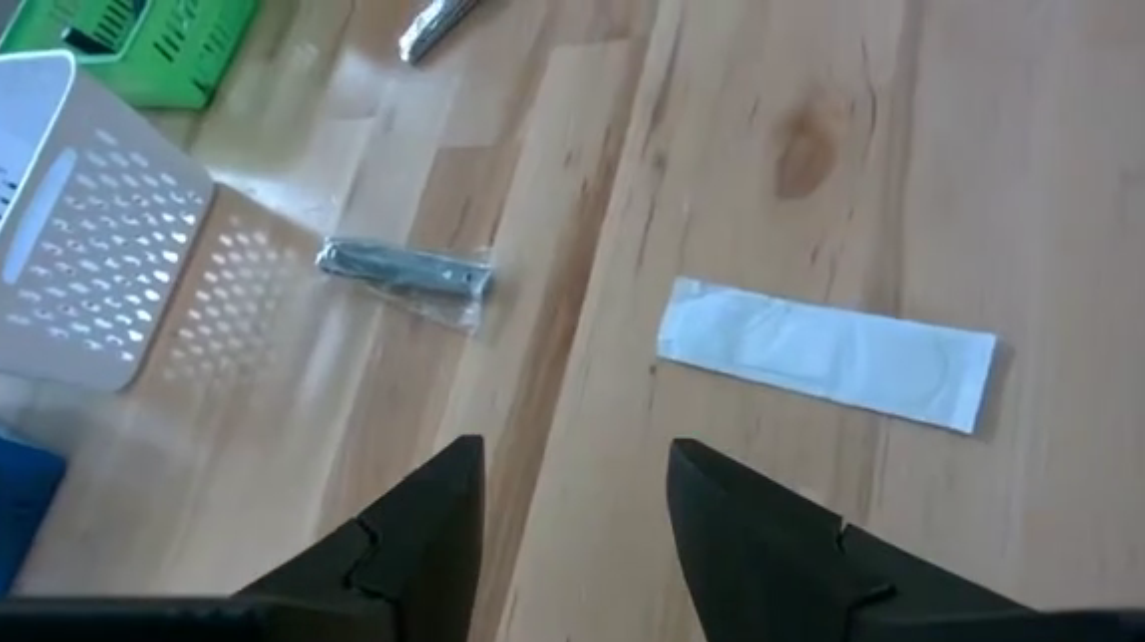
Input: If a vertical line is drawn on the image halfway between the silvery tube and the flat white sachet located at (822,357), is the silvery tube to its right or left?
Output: left
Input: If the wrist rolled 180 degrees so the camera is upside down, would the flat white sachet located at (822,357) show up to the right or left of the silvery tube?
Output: left
